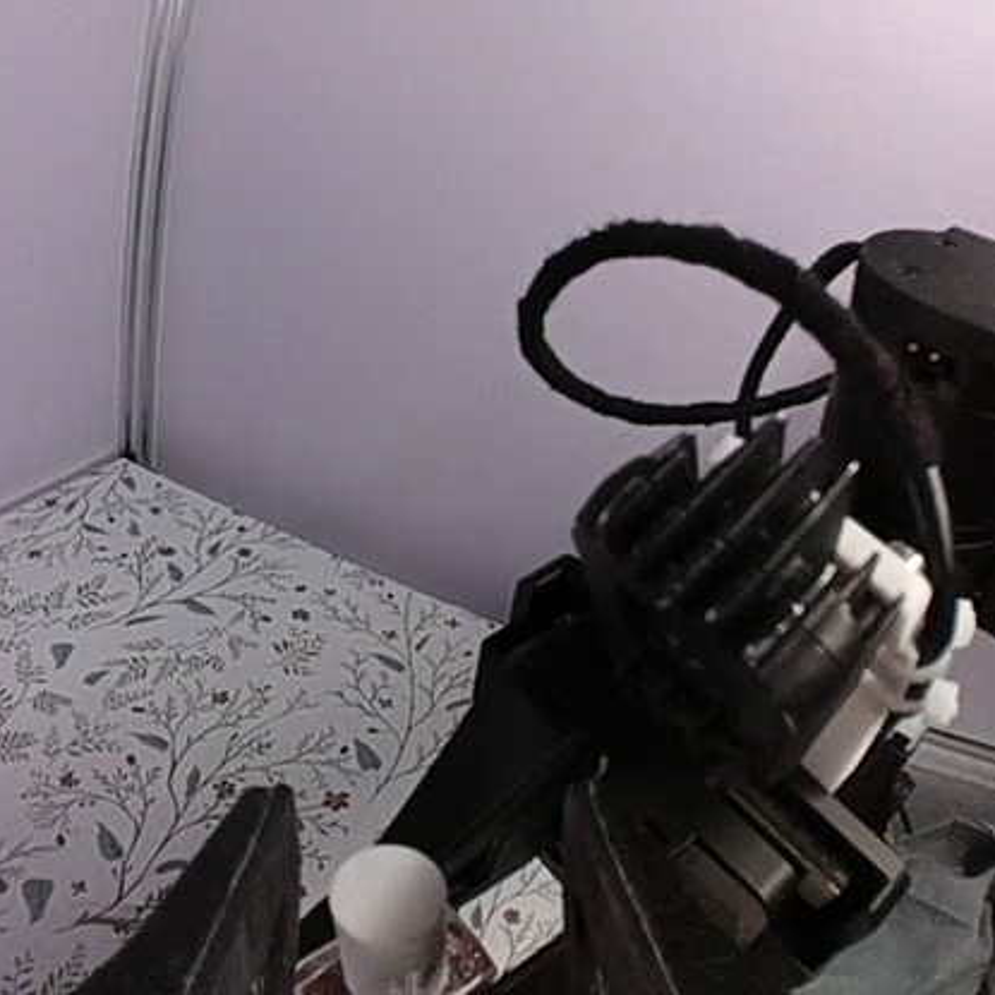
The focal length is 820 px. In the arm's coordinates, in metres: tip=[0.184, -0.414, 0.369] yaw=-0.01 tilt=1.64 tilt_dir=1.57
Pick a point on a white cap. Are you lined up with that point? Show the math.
White cap: pixel (384, 888)
Spot straight below the gripper: (417, 864)
Offset right in the picture ≈ -0.004 m
Offset up in the picture ≈ -0.005 m
Picture right, in the arm's axes = (cos(yaw), sin(yaw)) = (cos(-0.01), sin(-0.01)) = (1.000, -0.010)
Picture up, in the arm's axes = (-sin(yaw), cos(yaw)) = (0.010, 1.000)
Move = offset right × picture right + offset up × picture up = -0.004 × (1.000, -0.010) + (-0.005) × (0.010, 1.000) = (-0.004, -0.005) m
Target = tip + move = (0.184, -0.414) + (-0.004, -0.005) = (0.180, -0.419) m
Distance to move = √((-0.004)² + (-0.005)²) = 0.006 m
Lined up (within 0.02 m)? 0.006 < 0.02, so yes
